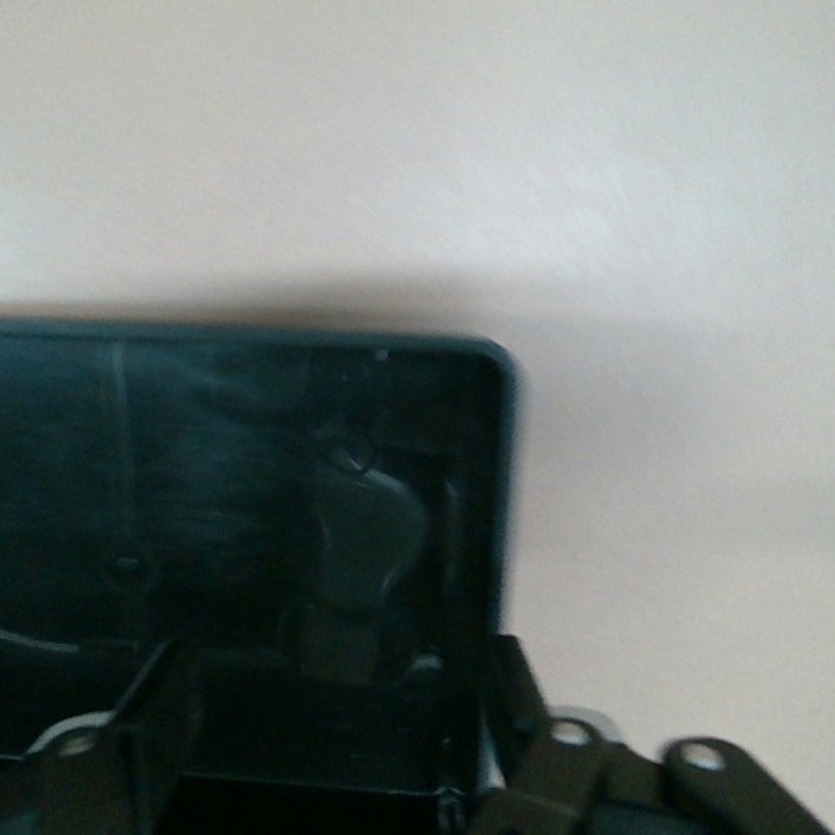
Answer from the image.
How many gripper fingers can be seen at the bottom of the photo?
Two gripper fingers can be seen.
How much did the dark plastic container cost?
I can't tell from the photo what it cost.
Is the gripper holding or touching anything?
Its fingers are at the dark plastic container, but it isn't clear whether they are gripping it.
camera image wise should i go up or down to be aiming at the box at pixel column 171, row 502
up
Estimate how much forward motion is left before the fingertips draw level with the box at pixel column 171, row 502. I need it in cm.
about 11.7cm
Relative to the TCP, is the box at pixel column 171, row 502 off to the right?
no
